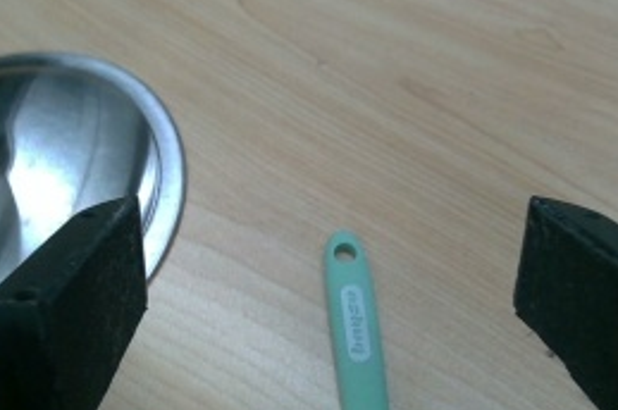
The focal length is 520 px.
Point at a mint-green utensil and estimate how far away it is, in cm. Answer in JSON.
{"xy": [361, 358], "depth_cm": 15.7}
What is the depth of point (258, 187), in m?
0.197
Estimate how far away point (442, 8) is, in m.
0.244
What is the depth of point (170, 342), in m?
0.168
